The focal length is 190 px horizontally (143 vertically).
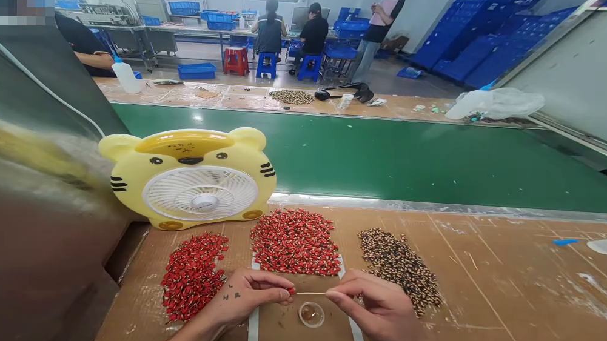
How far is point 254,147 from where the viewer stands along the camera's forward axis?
25.6 centimetres

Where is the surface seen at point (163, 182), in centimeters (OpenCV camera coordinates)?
(-23.6, 2.6, 27.6)

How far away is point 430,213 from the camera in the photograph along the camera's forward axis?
1.903ft

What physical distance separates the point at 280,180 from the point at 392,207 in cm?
162.3

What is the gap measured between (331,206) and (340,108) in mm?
733

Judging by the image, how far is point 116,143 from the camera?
0.18 metres

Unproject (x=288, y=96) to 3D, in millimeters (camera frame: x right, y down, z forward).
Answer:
(-90, -512, 1056)

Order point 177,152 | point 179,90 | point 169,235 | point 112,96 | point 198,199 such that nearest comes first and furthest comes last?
point 177,152, point 198,199, point 169,235, point 112,96, point 179,90

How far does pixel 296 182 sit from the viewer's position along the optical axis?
6.607 feet

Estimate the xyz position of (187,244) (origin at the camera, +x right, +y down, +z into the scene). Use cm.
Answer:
(-23.5, 19.9, 33.2)

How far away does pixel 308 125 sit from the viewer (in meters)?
1.65

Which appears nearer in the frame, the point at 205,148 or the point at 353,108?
the point at 205,148

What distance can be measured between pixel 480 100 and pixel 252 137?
1.29 metres

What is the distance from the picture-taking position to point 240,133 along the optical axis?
9.47 inches

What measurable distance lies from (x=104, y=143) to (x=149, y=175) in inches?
2.72

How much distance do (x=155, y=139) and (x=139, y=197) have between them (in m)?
0.13

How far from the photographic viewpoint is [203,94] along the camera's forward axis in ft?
3.04

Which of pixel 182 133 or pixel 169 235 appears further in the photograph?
pixel 169 235

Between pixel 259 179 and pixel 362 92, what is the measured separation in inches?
40.08

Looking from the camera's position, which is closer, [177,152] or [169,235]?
[177,152]

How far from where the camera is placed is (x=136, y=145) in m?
0.19

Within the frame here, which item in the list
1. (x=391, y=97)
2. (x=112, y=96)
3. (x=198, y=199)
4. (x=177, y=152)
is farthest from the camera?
(x=391, y=97)

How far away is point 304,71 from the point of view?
351.8 cm
